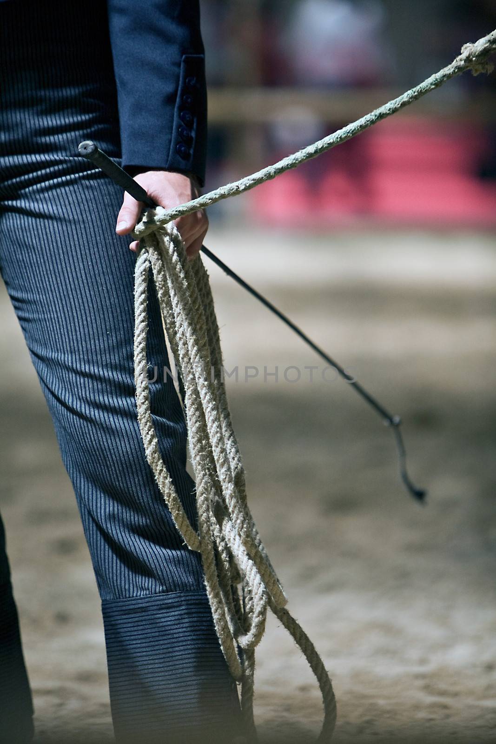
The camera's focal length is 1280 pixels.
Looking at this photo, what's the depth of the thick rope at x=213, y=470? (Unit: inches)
54.4 inches
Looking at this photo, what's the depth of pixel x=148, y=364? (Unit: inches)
51.5 inches
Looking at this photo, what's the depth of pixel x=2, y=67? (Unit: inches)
50.1 inches
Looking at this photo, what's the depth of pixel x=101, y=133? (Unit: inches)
51.7 inches
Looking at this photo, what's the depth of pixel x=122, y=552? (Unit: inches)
51.6 inches
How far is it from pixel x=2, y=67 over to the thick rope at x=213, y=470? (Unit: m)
0.472 meters
